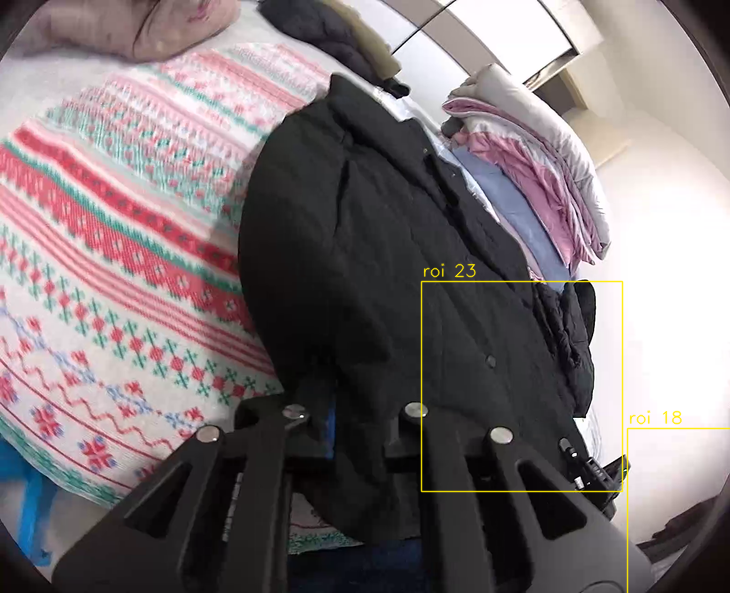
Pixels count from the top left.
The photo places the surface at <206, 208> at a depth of 16 centimetres.
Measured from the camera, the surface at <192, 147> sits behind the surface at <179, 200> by 2 centimetres.
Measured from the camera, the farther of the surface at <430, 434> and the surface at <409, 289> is the surface at <409, 289>.
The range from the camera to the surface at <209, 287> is 14 centimetres.
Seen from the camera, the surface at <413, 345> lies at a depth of 17 centimetres.
